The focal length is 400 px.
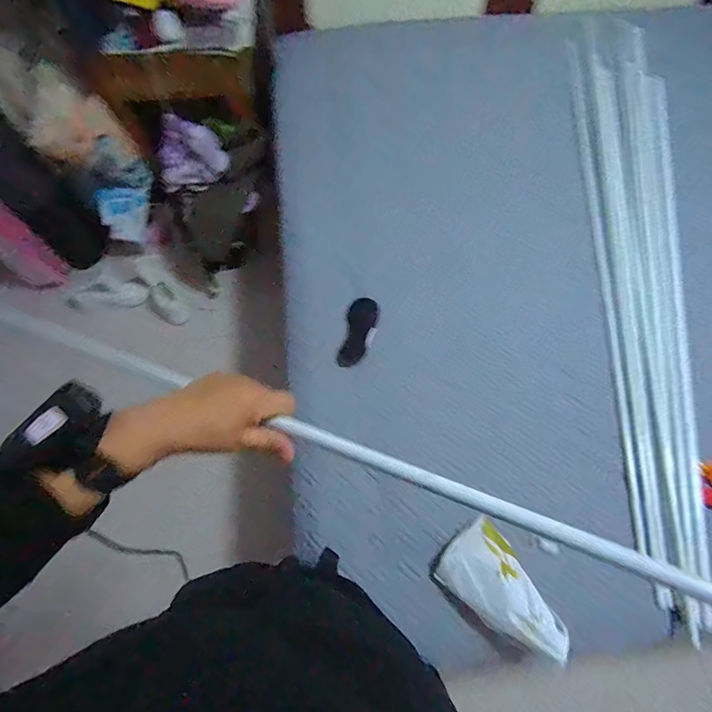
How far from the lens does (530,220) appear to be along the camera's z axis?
1117mm

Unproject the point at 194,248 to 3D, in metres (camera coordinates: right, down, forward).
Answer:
(-0.663, -0.439, 1.632)

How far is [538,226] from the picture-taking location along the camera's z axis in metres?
1.104

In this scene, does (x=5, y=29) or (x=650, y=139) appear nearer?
(x=5, y=29)

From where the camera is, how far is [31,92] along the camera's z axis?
1.214 m

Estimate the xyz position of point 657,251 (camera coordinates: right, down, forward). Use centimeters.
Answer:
(83.6, -28.9, 110.5)

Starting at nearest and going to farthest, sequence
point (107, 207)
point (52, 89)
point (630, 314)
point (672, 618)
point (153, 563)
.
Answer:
point (153, 563)
point (672, 618)
point (630, 314)
point (52, 89)
point (107, 207)

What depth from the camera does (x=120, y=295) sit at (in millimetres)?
1656

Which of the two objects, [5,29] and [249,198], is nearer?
[5,29]

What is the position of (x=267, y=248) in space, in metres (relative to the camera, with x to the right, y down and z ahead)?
(-0.371, -0.447, 1.663)

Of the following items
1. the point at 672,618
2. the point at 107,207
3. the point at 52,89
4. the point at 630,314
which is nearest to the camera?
the point at 672,618

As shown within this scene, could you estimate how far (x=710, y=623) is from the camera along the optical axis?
0.719 meters

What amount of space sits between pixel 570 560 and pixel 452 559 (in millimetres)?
324

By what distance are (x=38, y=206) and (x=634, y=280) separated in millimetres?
2016

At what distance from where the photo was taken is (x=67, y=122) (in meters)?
1.327

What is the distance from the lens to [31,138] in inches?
51.47

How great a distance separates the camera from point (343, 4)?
1.574 meters

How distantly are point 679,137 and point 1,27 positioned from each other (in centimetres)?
199.1

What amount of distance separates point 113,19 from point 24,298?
42.57 inches

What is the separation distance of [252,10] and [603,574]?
1920mm

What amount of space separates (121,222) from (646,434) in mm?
1888

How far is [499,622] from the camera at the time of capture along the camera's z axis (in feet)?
2.258

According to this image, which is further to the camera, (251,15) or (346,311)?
(251,15)
